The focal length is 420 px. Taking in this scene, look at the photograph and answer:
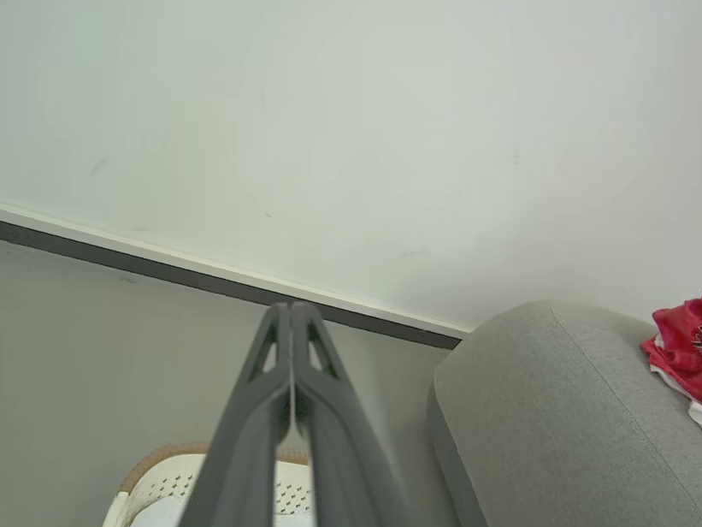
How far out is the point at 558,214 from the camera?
0.843 meters

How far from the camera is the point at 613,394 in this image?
0.515 meters

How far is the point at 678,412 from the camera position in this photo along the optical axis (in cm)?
50.0

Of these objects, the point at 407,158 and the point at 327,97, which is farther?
the point at 407,158

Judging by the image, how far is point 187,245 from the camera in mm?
716

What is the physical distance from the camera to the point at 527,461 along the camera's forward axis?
0.533 meters

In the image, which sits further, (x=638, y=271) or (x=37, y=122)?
(x=638, y=271)

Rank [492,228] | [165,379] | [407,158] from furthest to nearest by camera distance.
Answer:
[492,228]
[407,158]
[165,379]

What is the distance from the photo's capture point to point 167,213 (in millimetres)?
671

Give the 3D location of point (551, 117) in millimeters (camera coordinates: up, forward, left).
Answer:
(228, 719, -309)

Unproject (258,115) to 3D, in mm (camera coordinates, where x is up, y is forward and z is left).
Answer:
(218, 614, 136)

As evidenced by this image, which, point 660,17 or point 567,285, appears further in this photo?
point 567,285

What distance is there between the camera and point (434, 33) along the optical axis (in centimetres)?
60.6

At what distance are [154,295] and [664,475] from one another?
0.727 meters

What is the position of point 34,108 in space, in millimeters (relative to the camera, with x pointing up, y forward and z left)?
(223, 531, 444)

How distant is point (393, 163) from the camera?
71.0 cm

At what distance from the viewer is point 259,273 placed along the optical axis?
78.5 cm

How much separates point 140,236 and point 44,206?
0.517 feet

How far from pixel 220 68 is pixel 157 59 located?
3.30 inches

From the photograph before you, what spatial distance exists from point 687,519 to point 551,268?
1.867 ft

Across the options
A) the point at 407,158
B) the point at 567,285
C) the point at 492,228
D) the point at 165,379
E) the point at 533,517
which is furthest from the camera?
the point at 567,285

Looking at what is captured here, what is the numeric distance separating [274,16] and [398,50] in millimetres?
177

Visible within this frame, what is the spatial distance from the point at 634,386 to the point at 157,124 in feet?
2.294
